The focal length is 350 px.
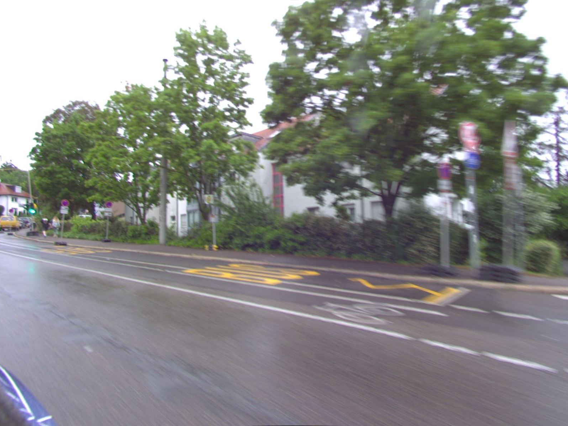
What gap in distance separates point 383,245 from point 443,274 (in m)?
3.27

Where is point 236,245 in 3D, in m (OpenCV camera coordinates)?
(-2.09, 1.40, 15.97)

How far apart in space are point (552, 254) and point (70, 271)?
17.3m

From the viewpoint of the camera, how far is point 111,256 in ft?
50.2

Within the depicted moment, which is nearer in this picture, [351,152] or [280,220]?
[351,152]

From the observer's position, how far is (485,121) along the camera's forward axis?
818cm

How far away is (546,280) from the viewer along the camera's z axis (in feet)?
24.9

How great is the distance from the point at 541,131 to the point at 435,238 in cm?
398

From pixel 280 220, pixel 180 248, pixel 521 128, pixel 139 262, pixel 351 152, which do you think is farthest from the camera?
pixel 180 248

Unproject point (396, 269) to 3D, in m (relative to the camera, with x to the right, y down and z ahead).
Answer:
(3.01, 1.47, 9.38)

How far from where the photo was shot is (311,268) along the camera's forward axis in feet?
33.5

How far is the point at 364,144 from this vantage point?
934 centimetres

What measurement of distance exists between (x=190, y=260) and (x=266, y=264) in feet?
11.9

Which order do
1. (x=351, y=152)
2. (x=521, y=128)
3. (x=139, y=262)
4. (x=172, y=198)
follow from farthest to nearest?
(x=172, y=198) → (x=139, y=262) → (x=521, y=128) → (x=351, y=152)

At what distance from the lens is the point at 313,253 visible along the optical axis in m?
13.3

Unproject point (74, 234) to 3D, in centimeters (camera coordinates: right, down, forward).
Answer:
(-1679, 170, 2911)

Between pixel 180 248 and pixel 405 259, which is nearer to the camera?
pixel 405 259

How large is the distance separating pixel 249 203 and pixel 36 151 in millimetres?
29724

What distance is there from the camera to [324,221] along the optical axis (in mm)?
12718

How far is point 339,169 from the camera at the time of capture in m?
9.93

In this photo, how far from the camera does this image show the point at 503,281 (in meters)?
7.38

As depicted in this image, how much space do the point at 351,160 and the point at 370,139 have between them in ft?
2.91

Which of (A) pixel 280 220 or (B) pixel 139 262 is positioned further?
(A) pixel 280 220
